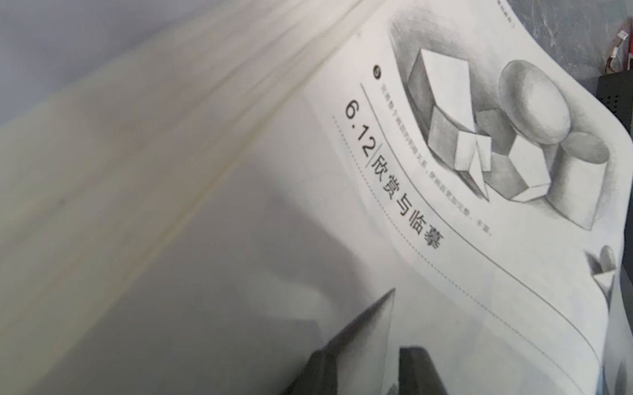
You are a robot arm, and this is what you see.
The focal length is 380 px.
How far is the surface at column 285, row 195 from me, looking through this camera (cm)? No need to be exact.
about 10 cm
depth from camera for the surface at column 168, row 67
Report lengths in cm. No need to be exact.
about 8 cm
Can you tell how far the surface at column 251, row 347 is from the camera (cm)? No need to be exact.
about 9 cm
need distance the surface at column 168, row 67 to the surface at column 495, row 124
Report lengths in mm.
about 131 mm
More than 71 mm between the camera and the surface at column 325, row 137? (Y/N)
Y
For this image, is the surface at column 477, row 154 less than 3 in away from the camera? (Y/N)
N
